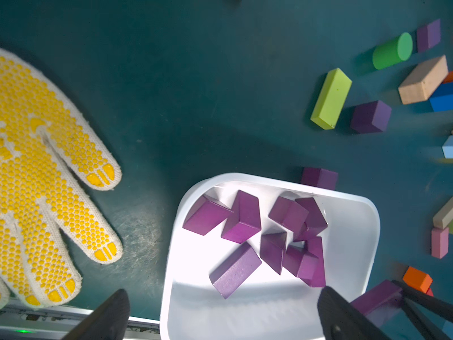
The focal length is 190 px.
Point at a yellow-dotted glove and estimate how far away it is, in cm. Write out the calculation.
Pixel: (13, 165)
Edge pixels: (38, 71), (38, 308)
Span in pixels = 308 - 71 = 237 px
Physical span ≈ 18.3 cm
Depth = focal length × physical span / span in pixels = 190 × 18.3 / 237 = 14.7 cm
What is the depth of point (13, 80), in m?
0.138
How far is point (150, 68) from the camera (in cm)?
17.4
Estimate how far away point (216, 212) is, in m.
0.183
